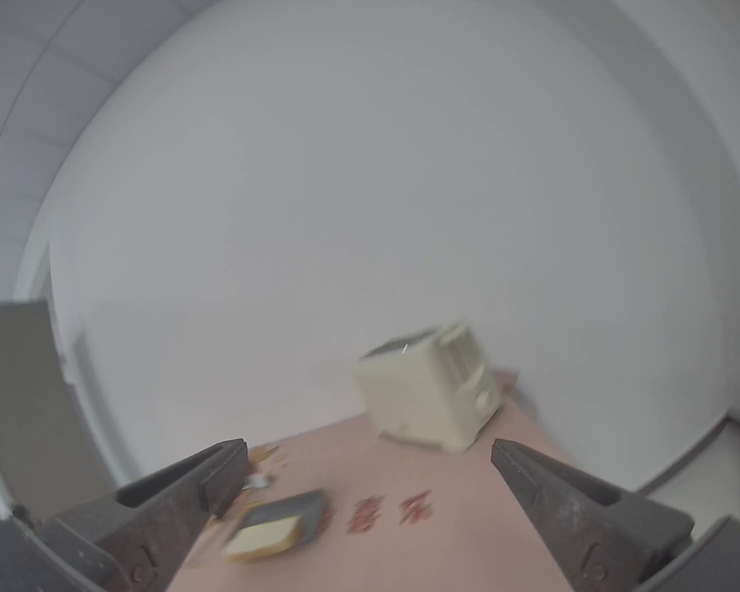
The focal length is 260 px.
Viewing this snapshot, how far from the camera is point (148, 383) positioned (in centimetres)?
79.4

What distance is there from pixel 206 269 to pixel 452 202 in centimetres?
73.0

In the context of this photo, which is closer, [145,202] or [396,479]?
[396,479]

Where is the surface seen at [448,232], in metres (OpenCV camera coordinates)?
(0.185, -0.152, 0.599)

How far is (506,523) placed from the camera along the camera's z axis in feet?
0.54

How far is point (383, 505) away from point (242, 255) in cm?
69.5

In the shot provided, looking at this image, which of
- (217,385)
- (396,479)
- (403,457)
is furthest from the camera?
(217,385)

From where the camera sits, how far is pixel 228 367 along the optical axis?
2.336ft

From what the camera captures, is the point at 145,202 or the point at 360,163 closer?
the point at 360,163

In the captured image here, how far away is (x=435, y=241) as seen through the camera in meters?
0.60

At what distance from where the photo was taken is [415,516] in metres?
0.23

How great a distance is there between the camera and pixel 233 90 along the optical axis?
0.73 metres

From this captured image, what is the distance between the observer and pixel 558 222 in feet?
1.78

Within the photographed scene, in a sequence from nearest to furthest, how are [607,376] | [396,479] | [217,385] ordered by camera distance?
[396,479] → [607,376] → [217,385]

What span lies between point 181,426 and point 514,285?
117.8 centimetres

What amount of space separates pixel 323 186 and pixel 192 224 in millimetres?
468

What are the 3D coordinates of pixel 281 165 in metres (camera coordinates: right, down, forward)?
(-0.251, -0.376, 0.682)

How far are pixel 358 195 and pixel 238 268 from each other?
397 mm

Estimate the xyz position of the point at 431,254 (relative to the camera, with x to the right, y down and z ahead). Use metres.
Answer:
(0.146, -0.100, 0.605)

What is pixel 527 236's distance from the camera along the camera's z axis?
1.833ft

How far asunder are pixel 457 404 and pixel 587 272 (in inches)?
20.00

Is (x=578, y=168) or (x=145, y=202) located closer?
(x=578, y=168)

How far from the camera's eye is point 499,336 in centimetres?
57.1
